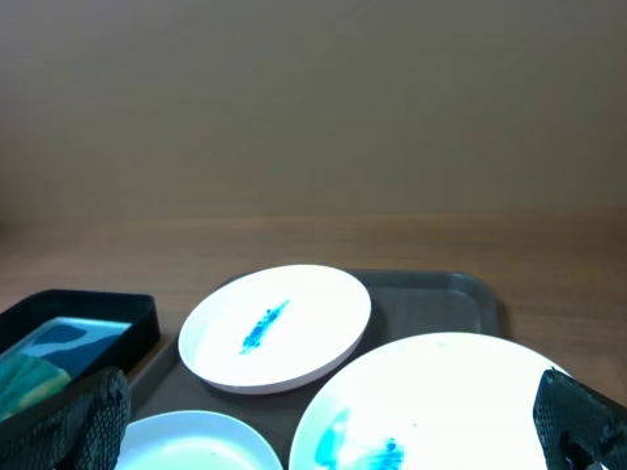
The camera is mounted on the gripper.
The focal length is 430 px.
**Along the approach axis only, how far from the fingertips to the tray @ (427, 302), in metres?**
About 0.287 m

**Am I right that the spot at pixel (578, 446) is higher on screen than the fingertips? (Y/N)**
N

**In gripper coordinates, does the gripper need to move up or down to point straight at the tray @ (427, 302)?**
Down

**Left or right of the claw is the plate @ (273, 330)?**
Left

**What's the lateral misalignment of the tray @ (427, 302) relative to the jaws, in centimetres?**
9.4 cm to the right

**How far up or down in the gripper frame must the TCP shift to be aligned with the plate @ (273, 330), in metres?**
0.189 m down

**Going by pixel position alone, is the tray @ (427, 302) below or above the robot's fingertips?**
Above

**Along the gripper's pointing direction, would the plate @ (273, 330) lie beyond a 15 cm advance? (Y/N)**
Y

